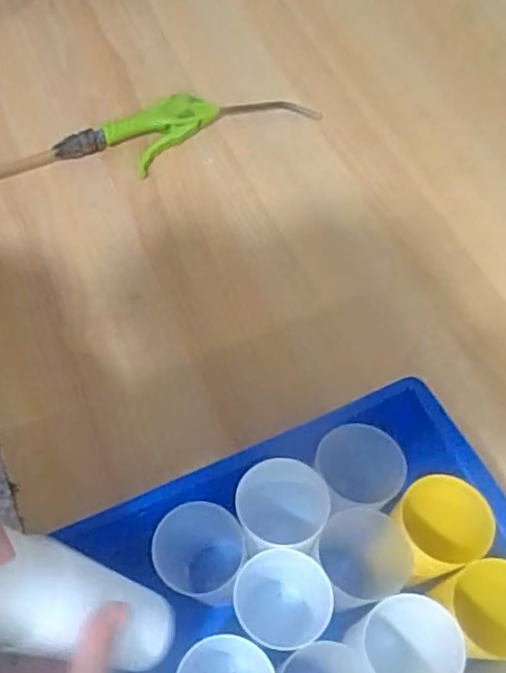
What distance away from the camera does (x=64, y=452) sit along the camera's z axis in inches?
22.33

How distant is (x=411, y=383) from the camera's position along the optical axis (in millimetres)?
498

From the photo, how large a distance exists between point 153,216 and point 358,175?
238 millimetres

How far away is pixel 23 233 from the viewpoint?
26.64 inches

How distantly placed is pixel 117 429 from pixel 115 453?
0.02m

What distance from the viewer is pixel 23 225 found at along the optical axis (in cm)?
68.4

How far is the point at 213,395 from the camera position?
0.60 m

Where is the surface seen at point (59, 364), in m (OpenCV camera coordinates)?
(-0.185, 0.028, 0.591)

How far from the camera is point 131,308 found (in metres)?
0.64

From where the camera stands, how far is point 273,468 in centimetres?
46.5

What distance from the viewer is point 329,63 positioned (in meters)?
0.96

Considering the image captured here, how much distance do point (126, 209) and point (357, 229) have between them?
0.25 meters

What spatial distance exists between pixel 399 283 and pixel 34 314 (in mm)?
366

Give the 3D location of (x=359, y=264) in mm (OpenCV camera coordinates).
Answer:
(104, -70, 690)

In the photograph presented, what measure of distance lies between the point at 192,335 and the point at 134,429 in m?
0.11

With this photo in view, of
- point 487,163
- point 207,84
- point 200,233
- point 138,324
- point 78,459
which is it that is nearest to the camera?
point 78,459

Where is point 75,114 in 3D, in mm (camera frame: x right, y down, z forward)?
(-216, -261, 782)

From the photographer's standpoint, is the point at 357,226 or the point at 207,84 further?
the point at 207,84

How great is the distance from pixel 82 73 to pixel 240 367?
42.6 centimetres

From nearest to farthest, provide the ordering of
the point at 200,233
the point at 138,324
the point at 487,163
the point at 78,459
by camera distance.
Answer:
the point at 78,459 < the point at 138,324 < the point at 200,233 < the point at 487,163

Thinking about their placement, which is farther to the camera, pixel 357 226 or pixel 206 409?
pixel 357 226

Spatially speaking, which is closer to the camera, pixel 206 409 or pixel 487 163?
pixel 206 409

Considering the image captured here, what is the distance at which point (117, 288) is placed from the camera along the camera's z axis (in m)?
0.65
